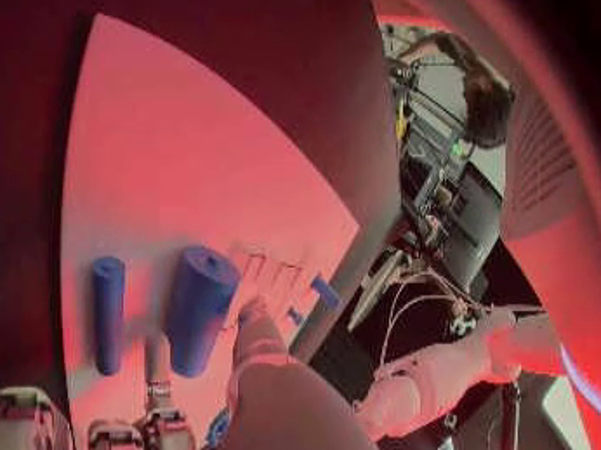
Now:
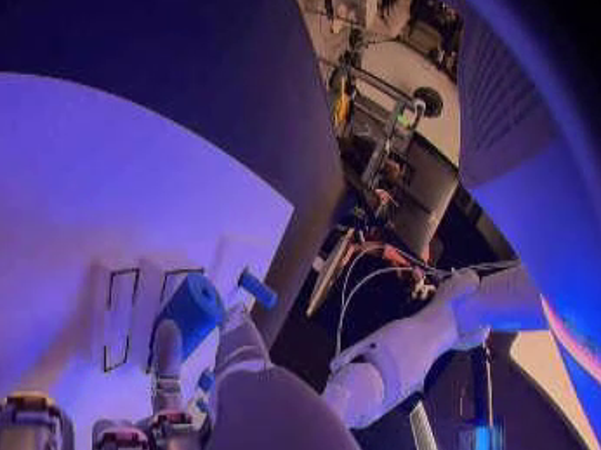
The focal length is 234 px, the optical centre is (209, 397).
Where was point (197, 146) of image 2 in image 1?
[307, 172]
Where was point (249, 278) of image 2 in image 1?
[320, 282]
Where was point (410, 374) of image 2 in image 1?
[445, 396]
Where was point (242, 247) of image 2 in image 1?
[318, 255]
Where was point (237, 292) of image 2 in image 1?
[307, 292]
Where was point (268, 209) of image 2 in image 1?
[340, 226]
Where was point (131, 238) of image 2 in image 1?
[257, 231]
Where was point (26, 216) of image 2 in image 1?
[206, 191]
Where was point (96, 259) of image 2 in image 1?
[234, 240]
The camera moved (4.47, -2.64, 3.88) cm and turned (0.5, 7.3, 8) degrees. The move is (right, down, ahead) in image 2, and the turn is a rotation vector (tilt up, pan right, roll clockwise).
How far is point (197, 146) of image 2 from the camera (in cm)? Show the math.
Match in image 1: (307, 172)
Lens distortion: too large to triangulate
Depth by eye: about 10.7 cm
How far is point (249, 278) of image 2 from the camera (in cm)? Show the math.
Match in image 1: (320, 282)
Lens distortion: too large to triangulate
Depth by eye: about 23.2 cm
